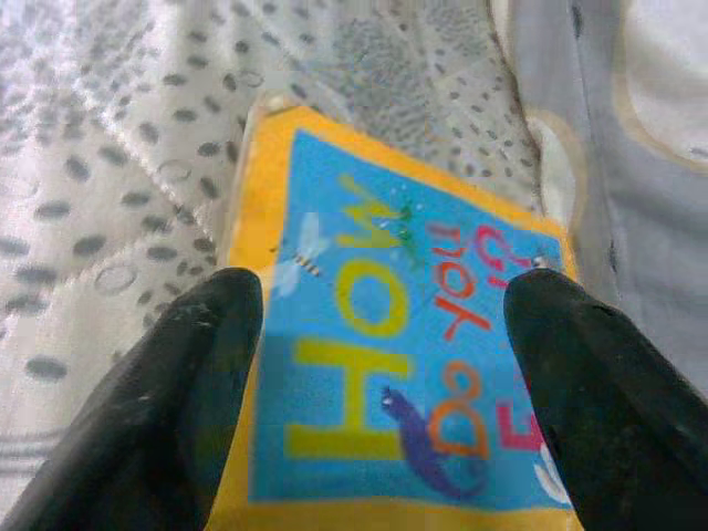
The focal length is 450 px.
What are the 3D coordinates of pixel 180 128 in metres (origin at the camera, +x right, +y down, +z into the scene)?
(-0.058, -0.046, 0.148)

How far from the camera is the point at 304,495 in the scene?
0.111m

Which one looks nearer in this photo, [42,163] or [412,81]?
[42,163]

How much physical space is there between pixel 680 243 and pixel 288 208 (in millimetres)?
189

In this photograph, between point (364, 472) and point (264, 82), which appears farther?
point (264, 82)

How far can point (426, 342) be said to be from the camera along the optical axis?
151 mm

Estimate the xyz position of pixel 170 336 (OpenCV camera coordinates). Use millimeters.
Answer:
(-28, 11, 68)

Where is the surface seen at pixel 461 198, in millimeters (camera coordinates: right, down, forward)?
(47, -30, 199)

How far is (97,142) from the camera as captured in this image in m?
0.135

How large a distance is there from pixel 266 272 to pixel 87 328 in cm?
4.8

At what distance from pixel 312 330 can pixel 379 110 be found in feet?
0.373

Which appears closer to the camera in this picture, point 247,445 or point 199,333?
point 199,333

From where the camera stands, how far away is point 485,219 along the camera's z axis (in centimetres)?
20.1

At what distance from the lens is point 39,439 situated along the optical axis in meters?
0.100

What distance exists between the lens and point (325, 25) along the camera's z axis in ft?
0.678

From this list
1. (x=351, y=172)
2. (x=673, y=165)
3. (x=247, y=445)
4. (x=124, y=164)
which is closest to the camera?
(x=247, y=445)

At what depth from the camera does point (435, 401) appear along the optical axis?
14.3 centimetres

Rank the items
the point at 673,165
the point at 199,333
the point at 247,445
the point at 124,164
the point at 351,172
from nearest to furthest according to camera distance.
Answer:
the point at 199,333, the point at 247,445, the point at 124,164, the point at 351,172, the point at 673,165

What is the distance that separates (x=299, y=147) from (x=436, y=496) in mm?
123

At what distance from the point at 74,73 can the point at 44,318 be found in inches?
3.20

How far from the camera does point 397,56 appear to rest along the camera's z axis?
0.224 metres

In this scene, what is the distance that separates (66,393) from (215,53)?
12.8cm

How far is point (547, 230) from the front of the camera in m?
0.223
